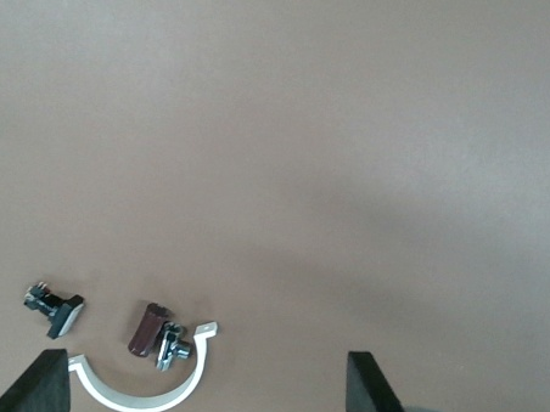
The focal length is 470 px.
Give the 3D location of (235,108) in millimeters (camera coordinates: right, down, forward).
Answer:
(-46, -111, 535)

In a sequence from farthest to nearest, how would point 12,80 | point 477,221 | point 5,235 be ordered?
point 477,221, point 5,235, point 12,80

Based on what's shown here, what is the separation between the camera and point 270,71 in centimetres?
52.9

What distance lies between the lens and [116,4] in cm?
49.7

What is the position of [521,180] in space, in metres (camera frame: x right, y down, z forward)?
(0.293, -0.031, 0.584)

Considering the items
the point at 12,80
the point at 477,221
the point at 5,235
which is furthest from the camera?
the point at 477,221

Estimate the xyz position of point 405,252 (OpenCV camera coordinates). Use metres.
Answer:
(0.158, 0.056, 0.591)

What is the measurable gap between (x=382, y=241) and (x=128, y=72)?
35.8 cm

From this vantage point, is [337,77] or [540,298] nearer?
[337,77]

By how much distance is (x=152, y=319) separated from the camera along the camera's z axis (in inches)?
21.85

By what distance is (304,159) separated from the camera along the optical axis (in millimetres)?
555

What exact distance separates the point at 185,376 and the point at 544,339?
465 mm

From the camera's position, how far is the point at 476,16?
53.6 cm

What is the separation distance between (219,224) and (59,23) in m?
0.288

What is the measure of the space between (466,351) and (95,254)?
0.486 metres

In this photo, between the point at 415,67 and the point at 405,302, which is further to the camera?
the point at 405,302

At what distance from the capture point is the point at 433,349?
0.623m

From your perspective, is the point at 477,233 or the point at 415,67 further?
the point at 477,233

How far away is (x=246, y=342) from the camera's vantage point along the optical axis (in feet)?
1.959

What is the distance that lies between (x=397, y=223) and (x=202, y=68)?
293mm

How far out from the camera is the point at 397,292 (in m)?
0.601

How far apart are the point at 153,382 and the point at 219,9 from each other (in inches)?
18.21

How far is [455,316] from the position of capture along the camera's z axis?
616 millimetres
